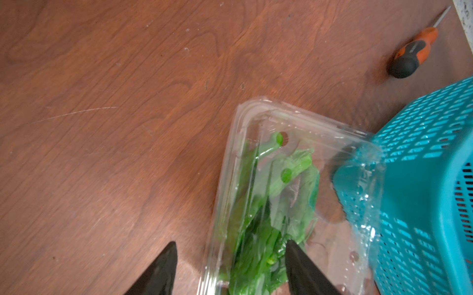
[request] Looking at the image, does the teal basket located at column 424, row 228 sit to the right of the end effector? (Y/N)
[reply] Y
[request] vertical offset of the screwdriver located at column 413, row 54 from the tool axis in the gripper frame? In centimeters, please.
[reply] up 9.5 cm
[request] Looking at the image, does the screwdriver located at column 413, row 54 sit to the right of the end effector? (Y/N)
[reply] Y
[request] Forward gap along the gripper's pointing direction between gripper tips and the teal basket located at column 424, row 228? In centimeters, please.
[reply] ~1.9 cm
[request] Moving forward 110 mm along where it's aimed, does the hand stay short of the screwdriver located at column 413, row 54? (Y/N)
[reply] Y
